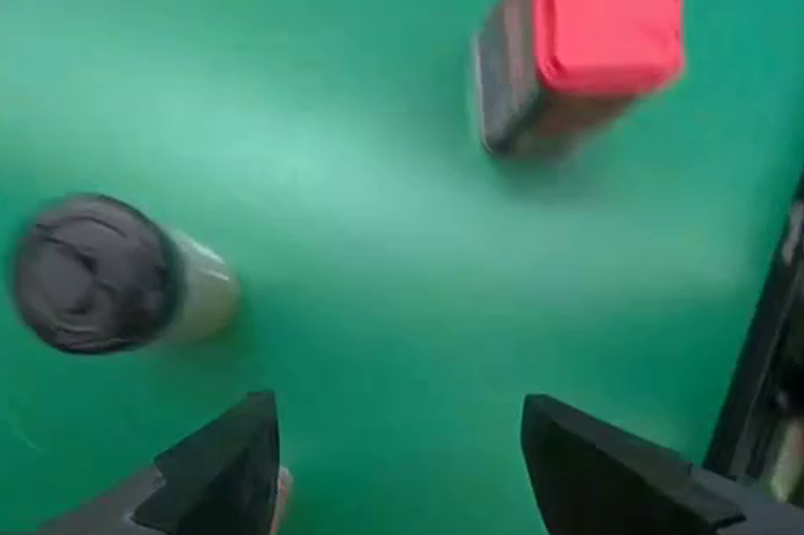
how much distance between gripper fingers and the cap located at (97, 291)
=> ~93 mm
